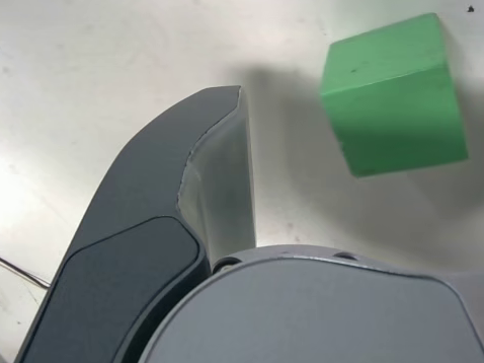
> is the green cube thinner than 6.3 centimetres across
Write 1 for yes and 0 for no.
1
